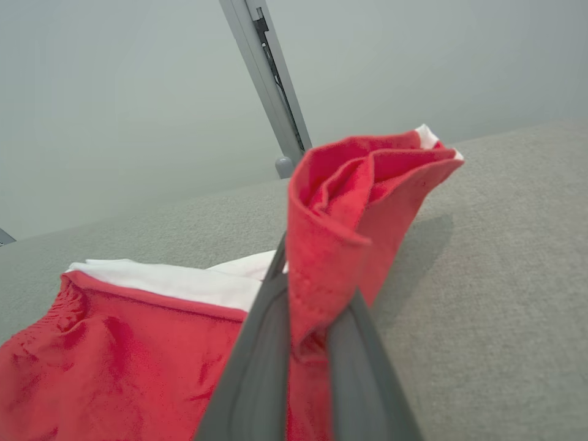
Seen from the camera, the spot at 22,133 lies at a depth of 26.6 in.
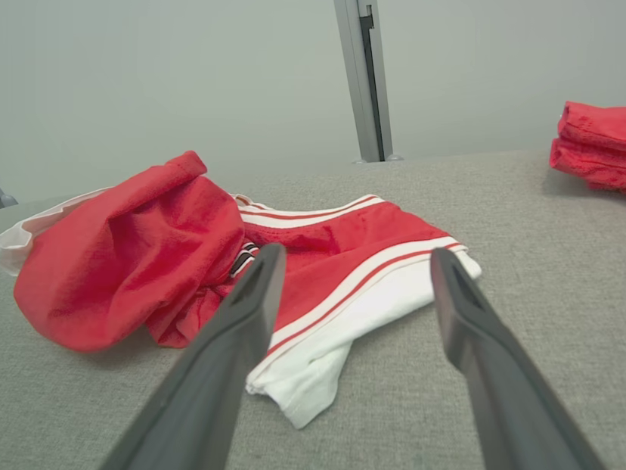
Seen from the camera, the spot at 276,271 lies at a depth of 3.8 in.
